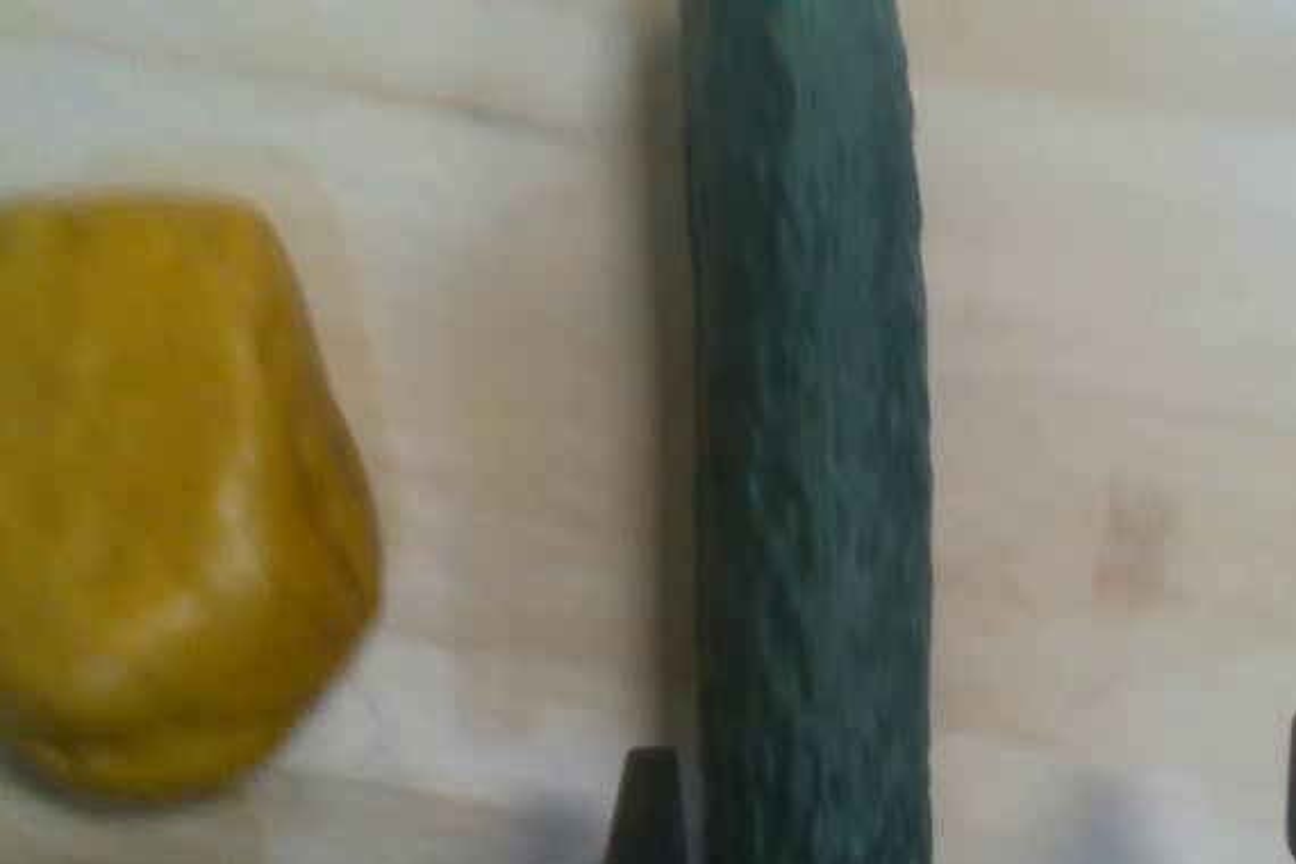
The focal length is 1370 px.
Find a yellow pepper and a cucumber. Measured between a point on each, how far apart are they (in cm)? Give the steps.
Yellow pepper: pixel (171, 487), depth ≈ 18.8 cm
Cucumber: pixel (812, 524), depth ≈ 19.7 cm
Difference in the image plane ≈ 8.8 cm
Depth difference = 19.7 - 18.8 = 0.9 cm
Straight-line distance = √(difference in the image plane² + depth difference²) = √(8.8² + 0.9²) = 8.8 cm
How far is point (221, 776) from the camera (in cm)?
20.3
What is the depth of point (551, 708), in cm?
22.9
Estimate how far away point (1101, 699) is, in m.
0.234
